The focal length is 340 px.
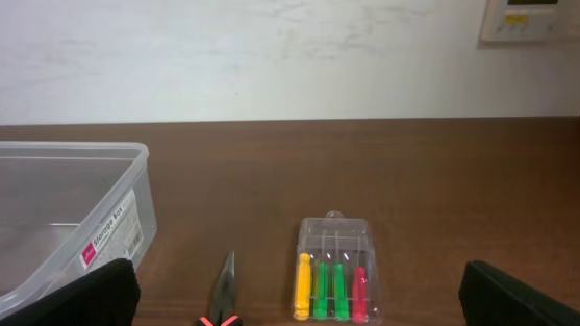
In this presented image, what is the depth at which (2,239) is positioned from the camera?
363 mm

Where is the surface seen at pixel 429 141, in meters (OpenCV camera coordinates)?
(0.229, -0.036, 0.547)

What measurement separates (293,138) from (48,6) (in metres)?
0.443

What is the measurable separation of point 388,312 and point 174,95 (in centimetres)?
50.2

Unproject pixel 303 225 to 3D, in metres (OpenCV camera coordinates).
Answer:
(0.015, 0.067, 0.365)

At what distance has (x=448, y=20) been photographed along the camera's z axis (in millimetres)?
535

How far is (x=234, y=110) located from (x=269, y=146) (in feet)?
0.418

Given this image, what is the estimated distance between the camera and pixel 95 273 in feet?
0.271

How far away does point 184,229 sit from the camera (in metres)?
0.374

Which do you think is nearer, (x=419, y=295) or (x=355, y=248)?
(x=419, y=295)

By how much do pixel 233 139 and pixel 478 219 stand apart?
0.374m

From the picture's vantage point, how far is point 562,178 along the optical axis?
0.447 m

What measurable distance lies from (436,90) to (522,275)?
37.4 centimetres

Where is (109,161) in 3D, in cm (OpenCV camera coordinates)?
(-17.6, -0.1, 33.3)

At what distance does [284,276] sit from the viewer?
0.315 metres

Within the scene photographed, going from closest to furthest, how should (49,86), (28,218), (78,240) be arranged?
(78,240)
(28,218)
(49,86)

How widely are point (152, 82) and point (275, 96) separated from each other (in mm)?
218

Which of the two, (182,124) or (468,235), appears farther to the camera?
(182,124)

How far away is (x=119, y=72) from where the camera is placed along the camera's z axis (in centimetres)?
58.8

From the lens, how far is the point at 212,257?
0.338 metres

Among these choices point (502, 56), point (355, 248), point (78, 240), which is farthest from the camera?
point (502, 56)

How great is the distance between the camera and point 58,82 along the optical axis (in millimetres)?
599

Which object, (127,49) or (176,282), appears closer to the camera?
(176,282)
